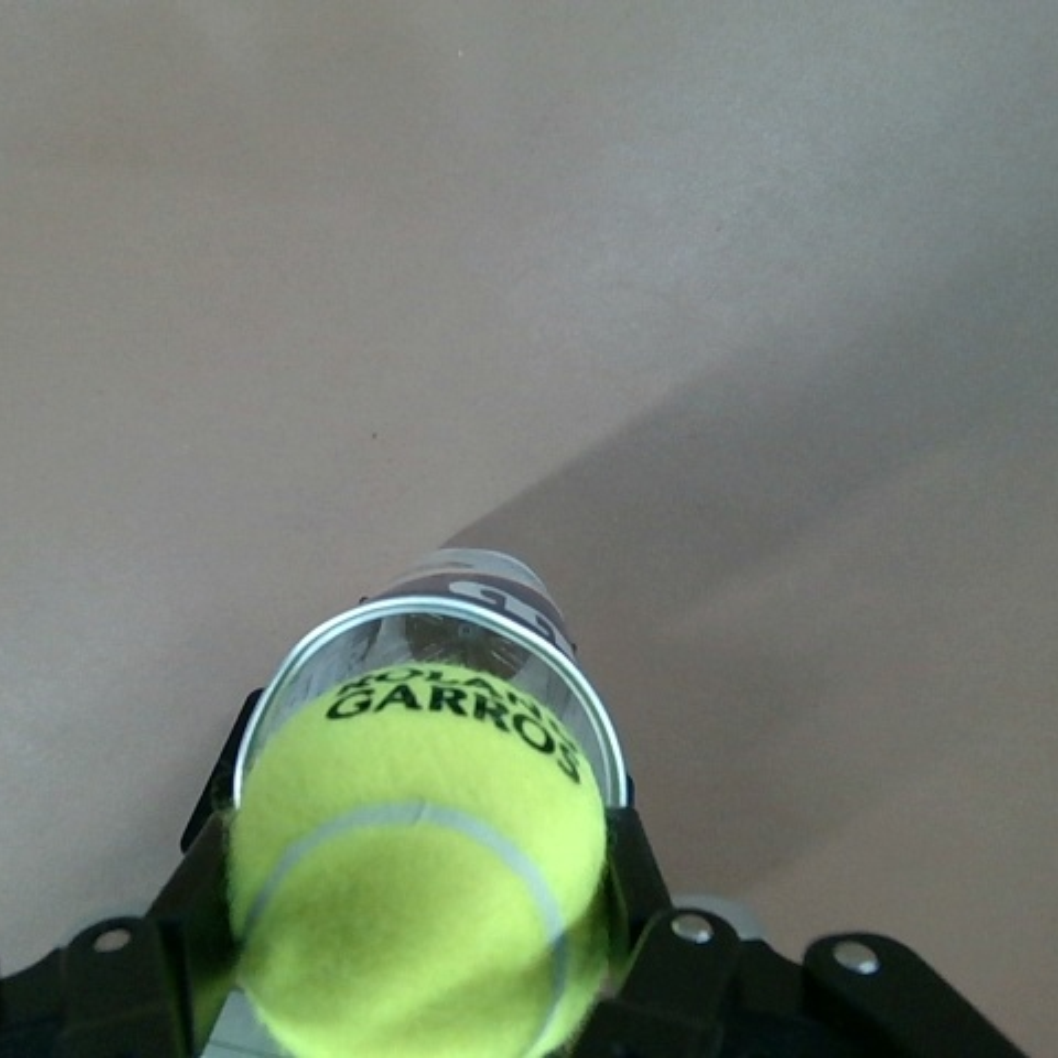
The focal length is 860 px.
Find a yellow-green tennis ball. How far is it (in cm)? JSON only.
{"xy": [415, 858], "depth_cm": 11.8}
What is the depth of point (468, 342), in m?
0.363
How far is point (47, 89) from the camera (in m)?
0.354
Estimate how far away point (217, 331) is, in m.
0.362
